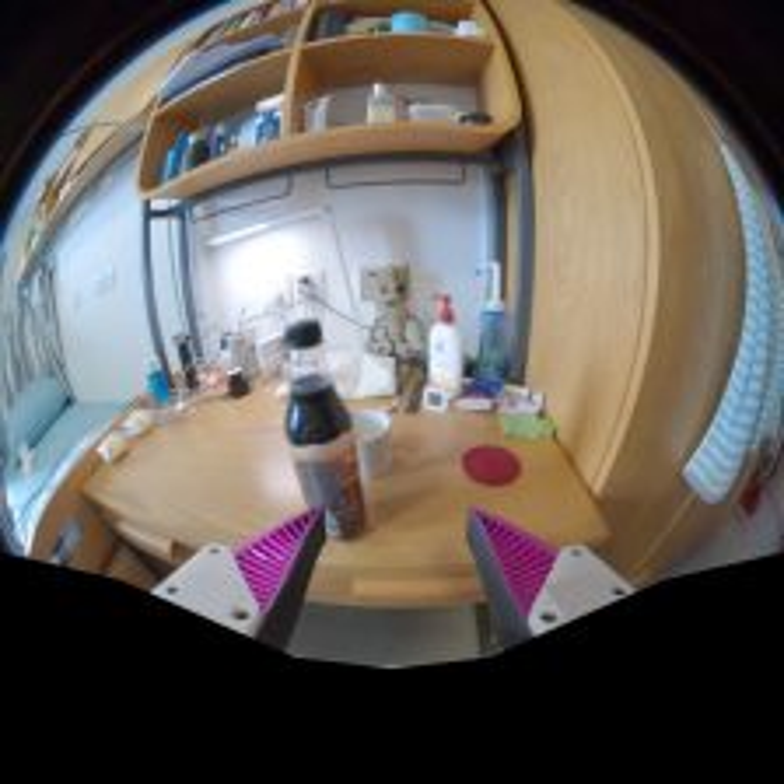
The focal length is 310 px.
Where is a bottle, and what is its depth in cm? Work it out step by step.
Position in the image: (320, 432)
Endpoints: (288, 435), (350, 424)
Span in pixels = √((350 − 288)² + (435 − 424)²) = 63 px
Physical span ≈ 6.0 cm
Distance = focal length × physical span ÷ span in pixels = 310 × 6.0 ÷ 63 = 29.5 cm
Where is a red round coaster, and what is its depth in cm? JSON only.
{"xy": [495, 467], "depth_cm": 46.0}
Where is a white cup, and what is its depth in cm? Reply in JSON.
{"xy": [365, 425], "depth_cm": 49.5}
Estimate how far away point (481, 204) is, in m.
0.637
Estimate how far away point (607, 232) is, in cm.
27.5
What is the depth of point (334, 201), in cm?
64.7
